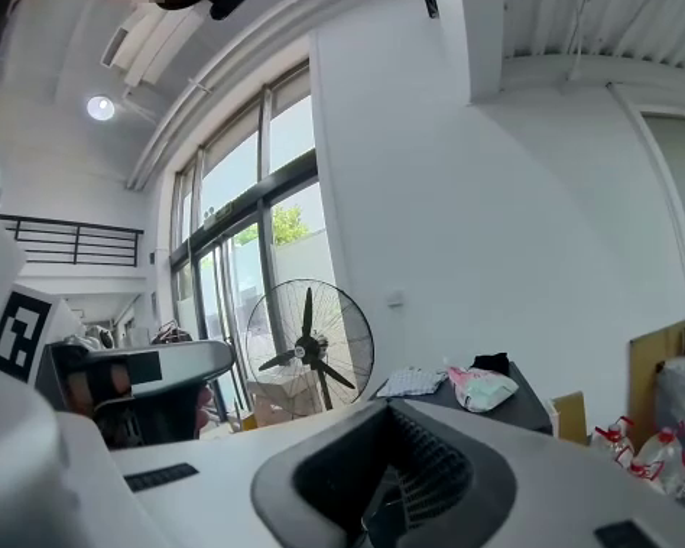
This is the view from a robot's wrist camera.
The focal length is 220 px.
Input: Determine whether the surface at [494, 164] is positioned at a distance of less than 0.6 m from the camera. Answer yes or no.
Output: no
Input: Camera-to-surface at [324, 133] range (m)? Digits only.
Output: 1.85
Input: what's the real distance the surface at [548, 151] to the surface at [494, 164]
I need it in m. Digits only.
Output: 0.39
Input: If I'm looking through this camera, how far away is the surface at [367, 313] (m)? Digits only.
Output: 1.51
